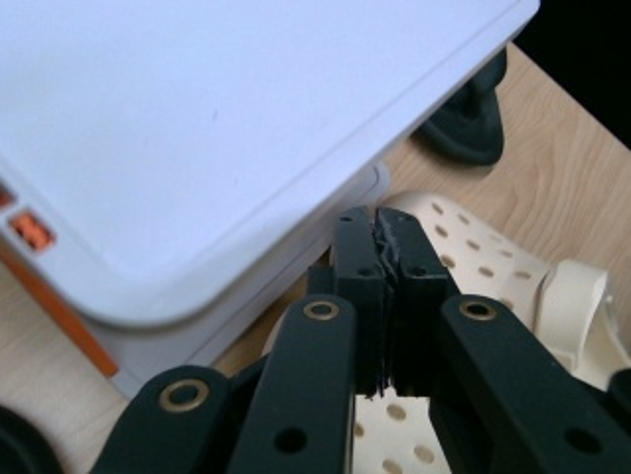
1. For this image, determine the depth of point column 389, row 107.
0.141 m
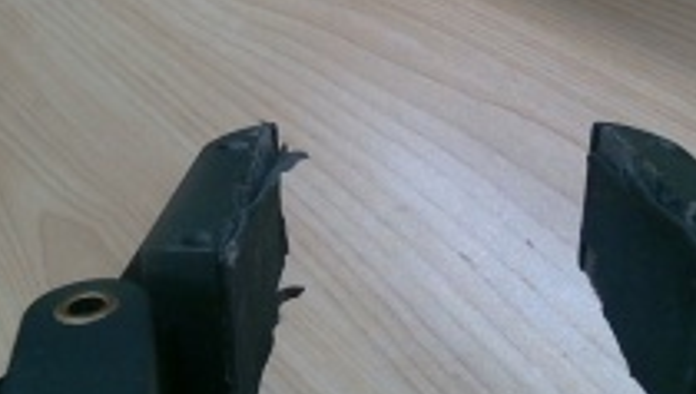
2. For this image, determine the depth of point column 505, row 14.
0.235 m
